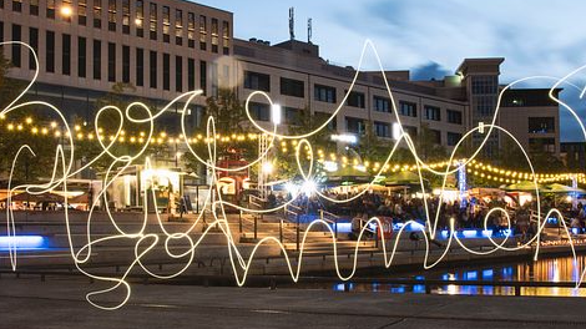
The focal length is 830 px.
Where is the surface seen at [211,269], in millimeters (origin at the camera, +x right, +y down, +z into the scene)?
(-2592, 3342, 26514)

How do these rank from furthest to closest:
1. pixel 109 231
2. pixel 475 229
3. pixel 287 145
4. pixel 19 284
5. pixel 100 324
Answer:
pixel 287 145 → pixel 475 229 → pixel 109 231 → pixel 19 284 → pixel 100 324

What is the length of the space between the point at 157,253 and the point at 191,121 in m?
50.7

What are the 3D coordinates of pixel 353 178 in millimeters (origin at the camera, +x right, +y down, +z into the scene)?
(3262, 772, 44958)

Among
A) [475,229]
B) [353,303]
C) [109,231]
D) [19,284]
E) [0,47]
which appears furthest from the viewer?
[0,47]

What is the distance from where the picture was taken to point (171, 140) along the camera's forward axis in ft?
218

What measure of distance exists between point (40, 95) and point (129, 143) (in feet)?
45.8

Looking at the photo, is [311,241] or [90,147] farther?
[90,147]

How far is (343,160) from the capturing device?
173 feet

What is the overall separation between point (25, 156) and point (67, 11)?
21.0 meters

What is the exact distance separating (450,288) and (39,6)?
52516 millimetres

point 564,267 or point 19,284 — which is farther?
point 564,267

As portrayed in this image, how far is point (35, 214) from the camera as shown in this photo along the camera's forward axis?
35.1 metres

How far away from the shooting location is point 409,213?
43.4m

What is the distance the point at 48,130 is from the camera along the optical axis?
1958 inches

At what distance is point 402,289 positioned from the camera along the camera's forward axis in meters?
26.1

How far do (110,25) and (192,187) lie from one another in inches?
650

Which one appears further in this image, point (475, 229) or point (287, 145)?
point (287, 145)

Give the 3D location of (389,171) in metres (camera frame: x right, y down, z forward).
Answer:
(7.28, 0.51, 62.79)

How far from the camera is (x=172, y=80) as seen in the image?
258ft

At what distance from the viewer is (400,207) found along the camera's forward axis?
44.8 metres

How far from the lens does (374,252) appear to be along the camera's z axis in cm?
3451

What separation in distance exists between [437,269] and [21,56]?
45160 mm
